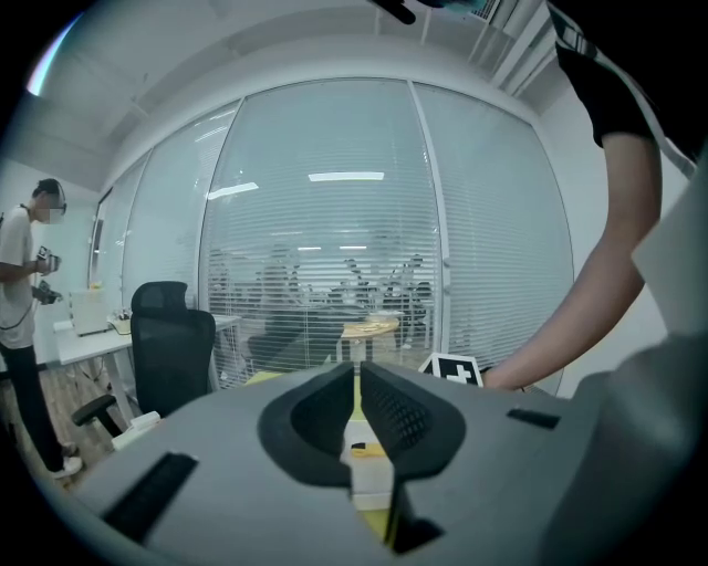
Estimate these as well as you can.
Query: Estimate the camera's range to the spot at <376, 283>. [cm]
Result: Approximately 61.9 centimeters.
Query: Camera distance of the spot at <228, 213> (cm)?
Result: It's about 62.0 centimeters away.
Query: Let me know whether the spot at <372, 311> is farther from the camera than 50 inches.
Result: Nope
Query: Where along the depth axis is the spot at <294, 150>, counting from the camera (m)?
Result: 0.625 meters, roughly.
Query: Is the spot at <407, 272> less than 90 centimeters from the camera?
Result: Yep
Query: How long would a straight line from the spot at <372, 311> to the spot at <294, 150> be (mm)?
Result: approx 790 millimeters
